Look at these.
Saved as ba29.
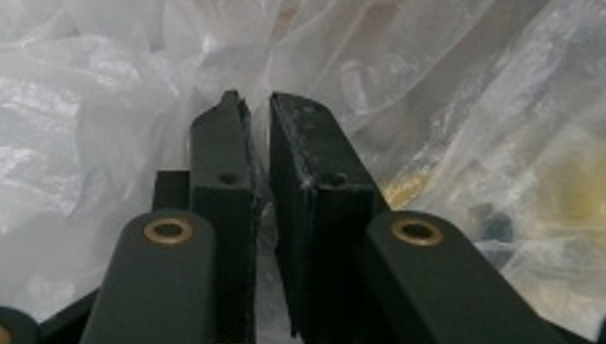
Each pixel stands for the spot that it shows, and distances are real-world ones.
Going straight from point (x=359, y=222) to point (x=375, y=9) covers eleven centimetres.
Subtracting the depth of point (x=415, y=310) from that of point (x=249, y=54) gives eight centimetres.
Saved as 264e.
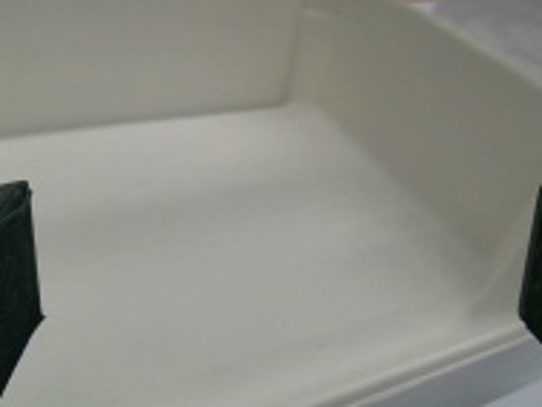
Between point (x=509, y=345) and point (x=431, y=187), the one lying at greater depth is point (x=431, y=187).
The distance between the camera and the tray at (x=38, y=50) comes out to twenty-seven centimetres.
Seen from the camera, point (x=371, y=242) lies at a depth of twenty-seven centimetres.
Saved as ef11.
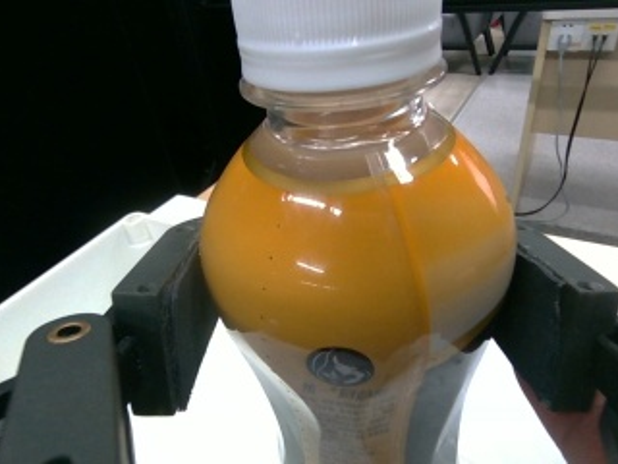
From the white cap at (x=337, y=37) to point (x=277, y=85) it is one centimetre.
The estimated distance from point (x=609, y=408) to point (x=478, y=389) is twenty-four centimetres.
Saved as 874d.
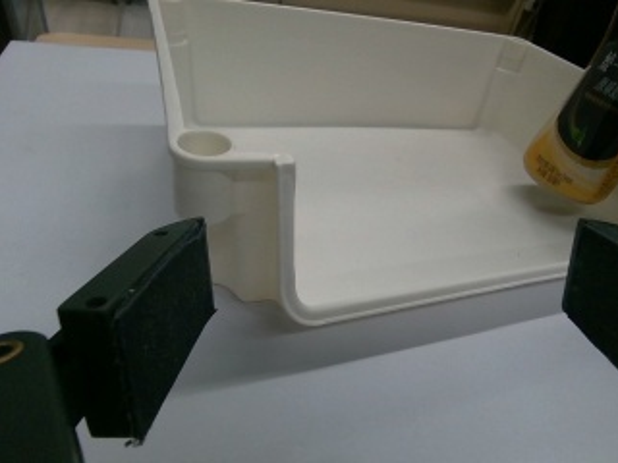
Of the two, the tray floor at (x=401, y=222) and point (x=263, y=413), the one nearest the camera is point (x=263, y=413).
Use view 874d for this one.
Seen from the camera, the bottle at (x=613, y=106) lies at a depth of twenty-two centimetres.
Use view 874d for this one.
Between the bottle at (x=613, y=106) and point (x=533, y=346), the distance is fourteen centimetres.
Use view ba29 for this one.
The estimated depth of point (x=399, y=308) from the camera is seven centimetres.
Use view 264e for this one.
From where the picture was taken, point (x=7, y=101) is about twenty-eight centimetres away.
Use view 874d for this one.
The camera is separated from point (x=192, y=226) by nine centimetres.
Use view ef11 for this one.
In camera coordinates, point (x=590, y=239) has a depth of one hundred forty-two centimetres.
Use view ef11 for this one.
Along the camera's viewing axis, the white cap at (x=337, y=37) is six centimetres out.
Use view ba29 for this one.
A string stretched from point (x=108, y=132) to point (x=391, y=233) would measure ten centimetres.
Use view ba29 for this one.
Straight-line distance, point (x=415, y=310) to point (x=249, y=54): nine centimetres.
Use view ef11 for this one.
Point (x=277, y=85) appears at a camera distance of six centimetres.
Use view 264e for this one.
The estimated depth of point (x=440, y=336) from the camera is twenty-four centimetres.
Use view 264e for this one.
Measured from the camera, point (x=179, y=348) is twenty-one centimetres away.
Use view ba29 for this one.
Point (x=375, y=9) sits seventeen centimetres from the camera.
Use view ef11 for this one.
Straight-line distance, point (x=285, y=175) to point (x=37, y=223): one hundred twenty-one centimetres.
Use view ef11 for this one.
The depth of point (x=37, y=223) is one hundred eight centimetres.
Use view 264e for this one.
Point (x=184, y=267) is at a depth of twenty-four centimetres.
